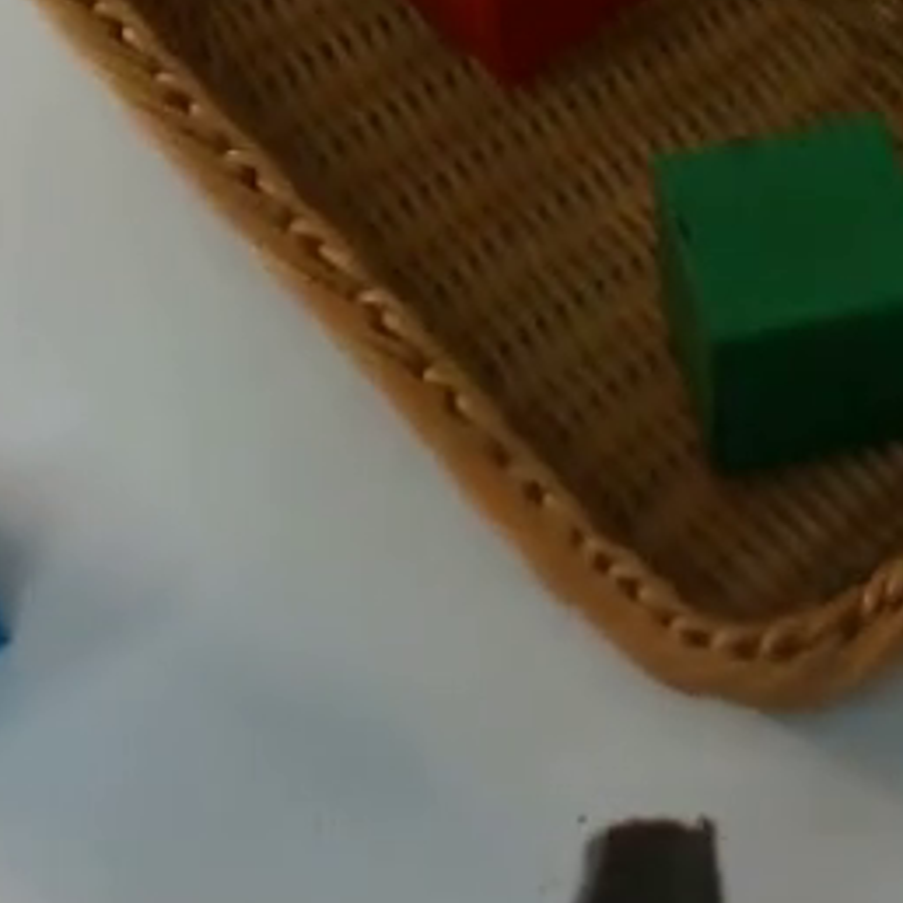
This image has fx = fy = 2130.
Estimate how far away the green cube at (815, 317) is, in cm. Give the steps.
True span ≈ 6.6 cm
Endpoints: (776, 139), (844, 450)
Apparent span = √((844 − 776)² + (450 − 139)²) = 318 px
Distance from the camera = focal length × true span ÷ apparent span = 2130 × 6.6 ÷ 318 = 44.2 cm
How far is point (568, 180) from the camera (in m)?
0.49
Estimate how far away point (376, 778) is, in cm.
42.4
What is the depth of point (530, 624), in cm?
44.3
